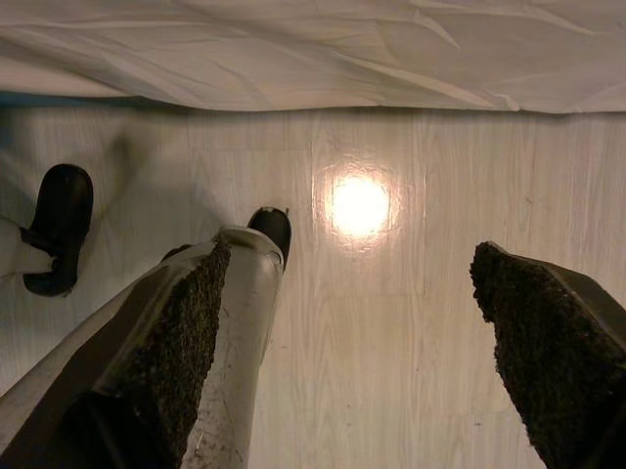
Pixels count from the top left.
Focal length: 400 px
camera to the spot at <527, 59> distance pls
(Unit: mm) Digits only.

317

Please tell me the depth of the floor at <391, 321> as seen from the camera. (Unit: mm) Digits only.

674

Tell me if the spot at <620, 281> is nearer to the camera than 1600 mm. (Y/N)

Y

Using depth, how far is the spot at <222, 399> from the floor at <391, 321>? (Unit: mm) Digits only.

596

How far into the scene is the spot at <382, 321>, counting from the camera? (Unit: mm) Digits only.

673

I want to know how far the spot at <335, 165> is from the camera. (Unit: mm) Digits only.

629

